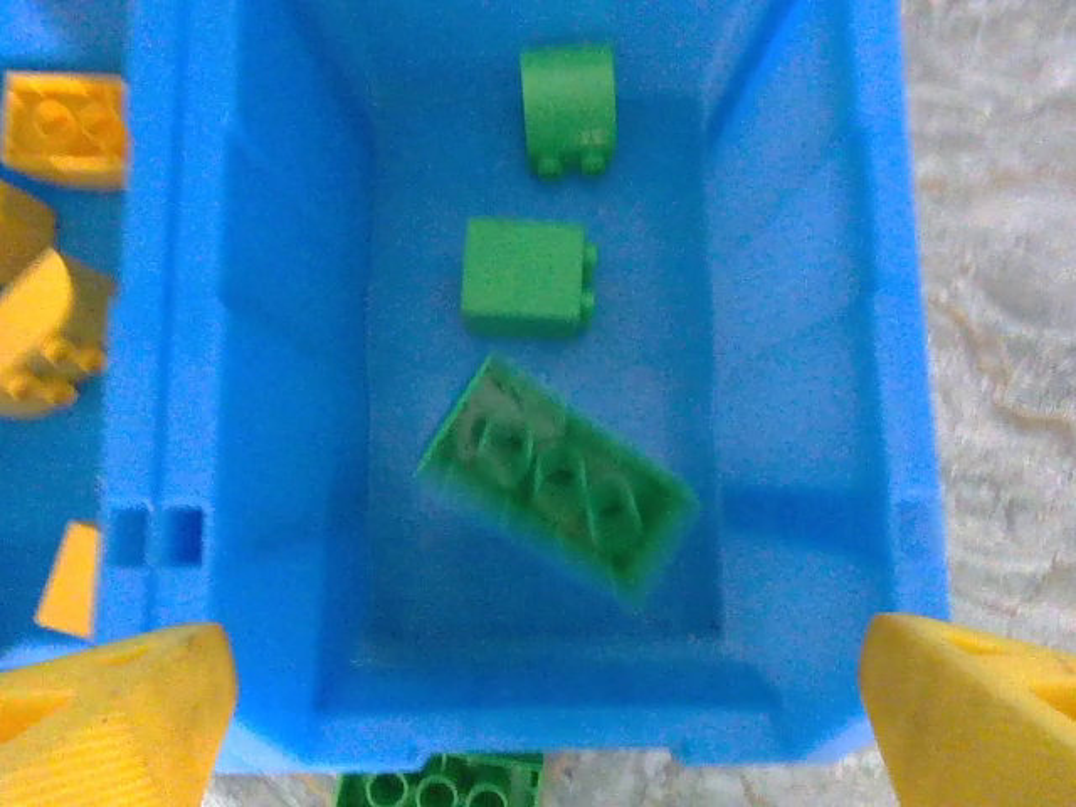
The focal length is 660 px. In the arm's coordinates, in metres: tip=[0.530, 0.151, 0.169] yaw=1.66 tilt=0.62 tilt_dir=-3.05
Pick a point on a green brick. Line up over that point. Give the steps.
Green brick: at (476, 780)
Going straight down, the gripper lands at: (547, 574)
Error right in the picture ≈ -0.024 m
Error up in the picture ≈ -0.063 m
Picture right, in the arm's axes = (cos(yaw), sin(yaw)) = (cos(1.66), sin(1.66)) = (-0.089, 0.996)
Picture up, in the arm's axes = (-sin(yaw), cos(yaw)) = (-0.996, -0.089)
Move = error right * picture right + error up * picture up = -0.024 * (-0.089, 0.996) + (-0.063) * (-0.996, -0.089) = (0.065, -0.018) m
New position = tip + move = (0.530, 0.151) + (0.065, -0.018) = (0.595, 0.133) m
Length of the move = sqrt(0.065^2 + (-0.018)^2) = 0.067 m
Already lined up (within 0.02 m)? 0.067 >= 0.02, so no
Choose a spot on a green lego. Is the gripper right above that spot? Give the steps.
Green lego: at (528, 269)
Going straight down, the gripper lands at: (547, 574)
Error right in the picture ≈ -0.003 m
Error up in the picture ≈ 0.100 m
Picture right, in the arm's axes = (cos(yaw), sin(yaw)) = (cos(1.66), sin(1.66)) = (-0.089, 0.996)
Picture up, in the arm's axes = (-sin(yaw), cos(yaw)) = (-0.996, -0.089)
Move = error right * picture right + error up * picture up = -0.003 * (-0.089, 0.996) + 0.100 * (-0.996, -0.089) = (-0.099, -0.012) m
New position = tip + move = (0.530, 0.151) + (-0.099, -0.012) = (0.431, 0.139) m
Length of the move = sqrt((-0.099)^2 + (-0.012)^2) = 0.100 m
Lined up (within 0.02 m)? 0.100 >= 0.02, so no
